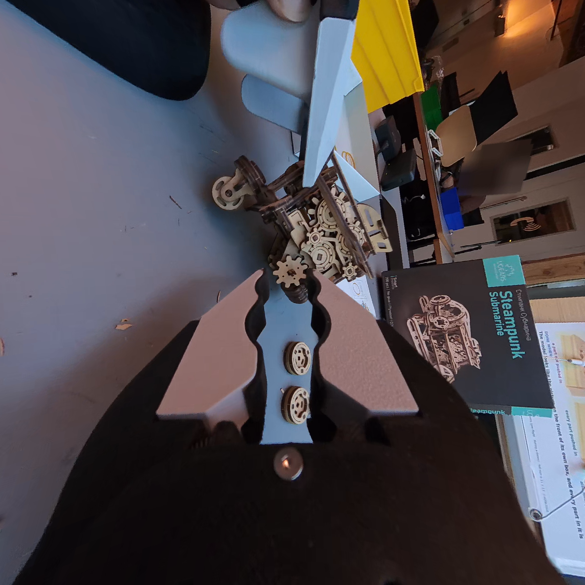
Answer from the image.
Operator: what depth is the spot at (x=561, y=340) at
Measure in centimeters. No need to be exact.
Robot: The depth is 34 centimeters.
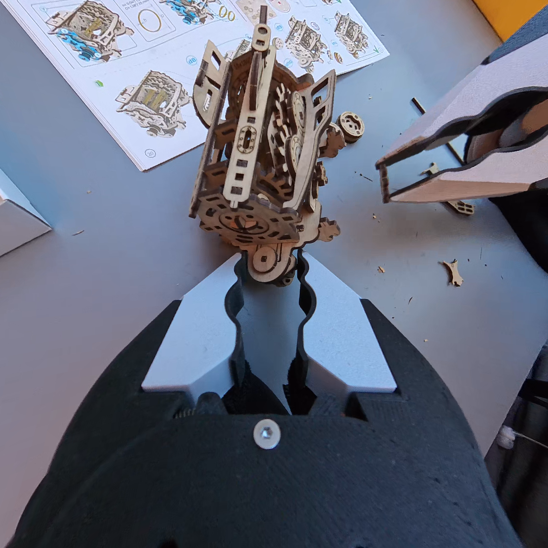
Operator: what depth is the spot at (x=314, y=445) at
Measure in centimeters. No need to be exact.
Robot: The depth is 5 centimeters.
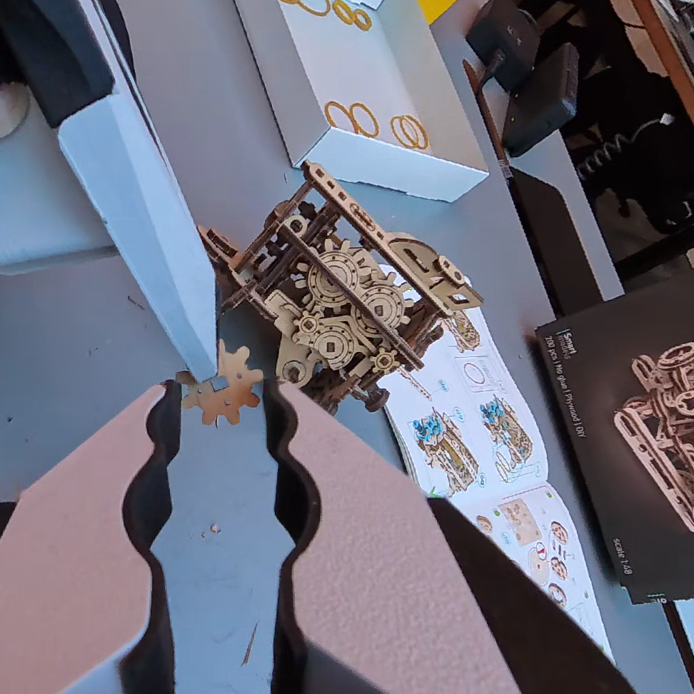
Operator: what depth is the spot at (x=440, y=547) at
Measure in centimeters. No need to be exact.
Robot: The depth is 9 centimeters.
